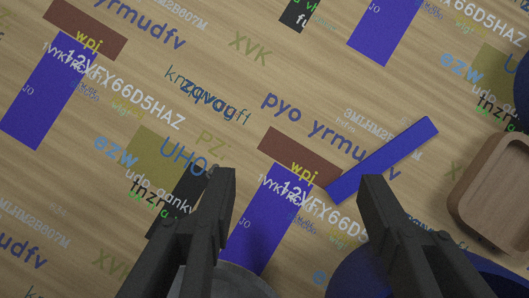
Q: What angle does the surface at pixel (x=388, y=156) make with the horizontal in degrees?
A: 0°
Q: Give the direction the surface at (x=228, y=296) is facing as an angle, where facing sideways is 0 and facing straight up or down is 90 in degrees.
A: 90°
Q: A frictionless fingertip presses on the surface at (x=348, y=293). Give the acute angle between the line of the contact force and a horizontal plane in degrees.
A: 4°
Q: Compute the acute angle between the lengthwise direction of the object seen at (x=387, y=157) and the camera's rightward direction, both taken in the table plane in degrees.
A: 35°
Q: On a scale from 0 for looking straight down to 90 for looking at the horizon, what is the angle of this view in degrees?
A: 3°
